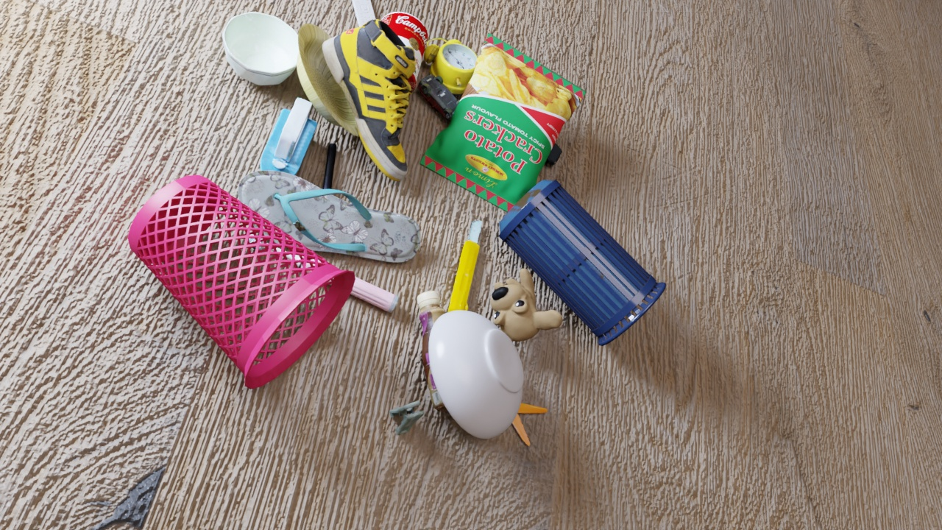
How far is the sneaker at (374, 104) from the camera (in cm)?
102.8
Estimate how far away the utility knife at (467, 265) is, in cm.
104.4
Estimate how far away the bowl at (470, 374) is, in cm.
89.8
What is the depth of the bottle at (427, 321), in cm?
94.6
